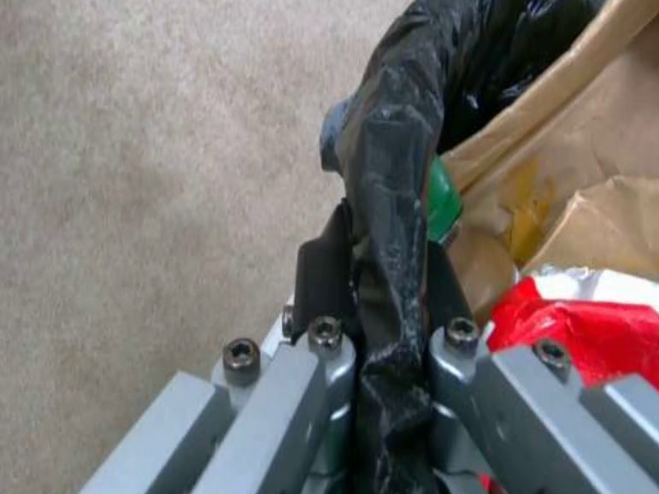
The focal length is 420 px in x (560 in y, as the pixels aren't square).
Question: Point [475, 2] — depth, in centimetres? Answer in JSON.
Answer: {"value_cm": 13.1}

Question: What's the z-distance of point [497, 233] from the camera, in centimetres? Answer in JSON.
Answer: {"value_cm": 16.6}

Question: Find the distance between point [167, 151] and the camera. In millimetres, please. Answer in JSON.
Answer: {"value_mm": 488}

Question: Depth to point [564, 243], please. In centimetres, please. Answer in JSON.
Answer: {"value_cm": 16.4}

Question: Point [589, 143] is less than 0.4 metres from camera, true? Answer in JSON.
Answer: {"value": true}

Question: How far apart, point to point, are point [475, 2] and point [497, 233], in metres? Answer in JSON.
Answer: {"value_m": 0.068}

